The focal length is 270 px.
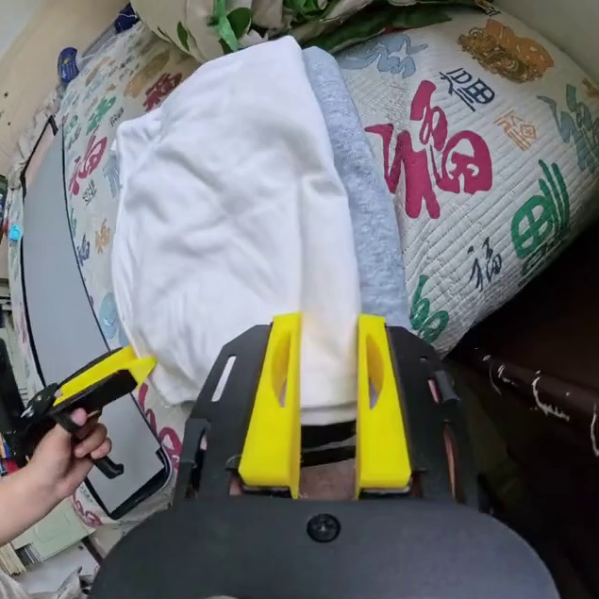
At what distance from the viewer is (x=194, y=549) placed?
0.037 metres

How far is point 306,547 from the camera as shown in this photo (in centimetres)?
3.8

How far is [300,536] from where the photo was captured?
0.040 meters

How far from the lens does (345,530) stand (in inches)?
1.56

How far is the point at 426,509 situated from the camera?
0.040 metres

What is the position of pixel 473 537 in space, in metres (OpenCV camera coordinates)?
(0.035, 0.048, 0.033)

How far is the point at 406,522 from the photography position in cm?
3.9

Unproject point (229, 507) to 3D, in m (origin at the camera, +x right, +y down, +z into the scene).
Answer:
(-0.016, 0.044, 0.046)

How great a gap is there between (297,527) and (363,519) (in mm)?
14

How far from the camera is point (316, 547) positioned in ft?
0.122

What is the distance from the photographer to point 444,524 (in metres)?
0.037

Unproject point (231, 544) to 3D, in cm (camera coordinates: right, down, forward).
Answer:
(-1.5, 4.8, 3.9)

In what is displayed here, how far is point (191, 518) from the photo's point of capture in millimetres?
44
